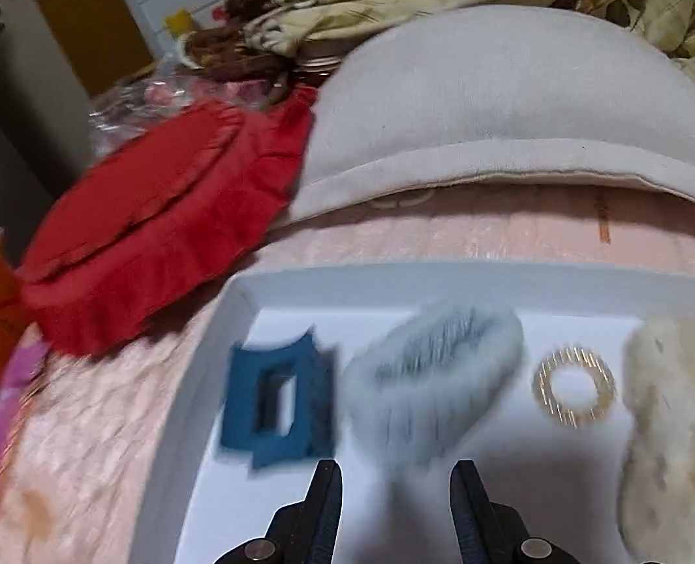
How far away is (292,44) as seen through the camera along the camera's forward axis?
0.602 metres

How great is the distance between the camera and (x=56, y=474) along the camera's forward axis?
0.230m

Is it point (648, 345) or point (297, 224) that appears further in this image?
point (297, 224)

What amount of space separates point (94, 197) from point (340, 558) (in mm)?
352

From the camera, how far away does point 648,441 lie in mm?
115

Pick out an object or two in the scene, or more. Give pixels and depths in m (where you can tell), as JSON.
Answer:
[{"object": "shallow white tray", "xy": [203, 378], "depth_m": 0.214}, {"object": "fluffy pale blue scrunchie", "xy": [434, 378], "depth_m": 0.140}, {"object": "small gold ring-shaped hair tie", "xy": [575, 388]}]

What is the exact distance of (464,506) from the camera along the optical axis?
3.45 inches

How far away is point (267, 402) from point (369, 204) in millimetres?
175

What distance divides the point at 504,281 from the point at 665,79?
0.641 ft

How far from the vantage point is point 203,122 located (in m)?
0.328

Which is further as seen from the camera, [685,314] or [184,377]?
[184,377]

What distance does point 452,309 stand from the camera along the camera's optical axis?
6.47 inches

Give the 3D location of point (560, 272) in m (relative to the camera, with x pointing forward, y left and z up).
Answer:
(0.180, -0.104, 0.008)

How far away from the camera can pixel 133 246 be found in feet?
0.848

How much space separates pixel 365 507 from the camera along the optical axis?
157 millimetres

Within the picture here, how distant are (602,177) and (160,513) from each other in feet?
0.997

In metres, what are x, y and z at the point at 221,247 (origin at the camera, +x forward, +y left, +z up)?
(0.263, 0.084, 0.026)

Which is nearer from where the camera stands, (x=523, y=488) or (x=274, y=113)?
(x=523, y=488)
